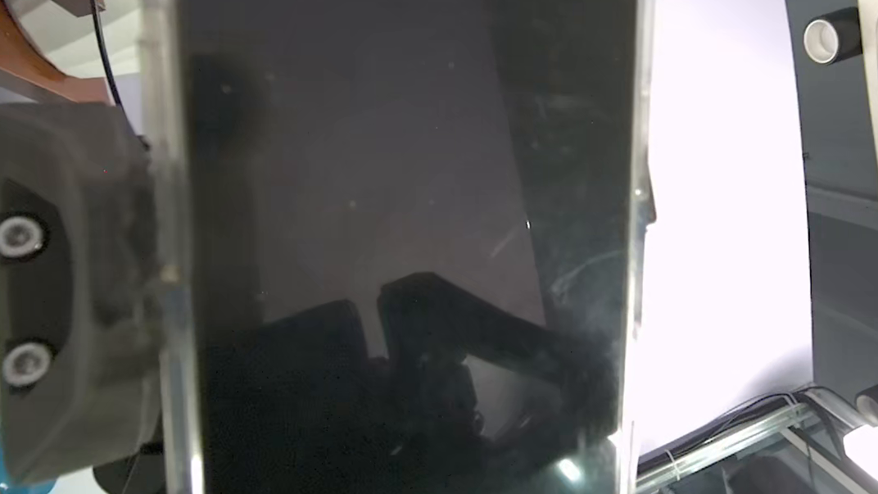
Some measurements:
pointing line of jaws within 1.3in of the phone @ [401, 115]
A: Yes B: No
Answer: B
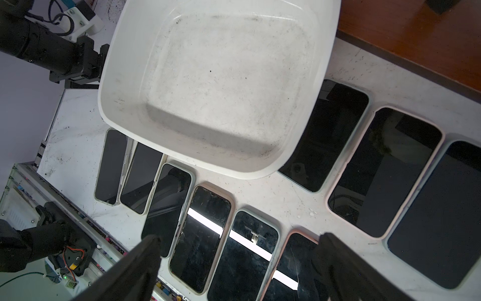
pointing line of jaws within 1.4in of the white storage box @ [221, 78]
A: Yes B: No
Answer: B
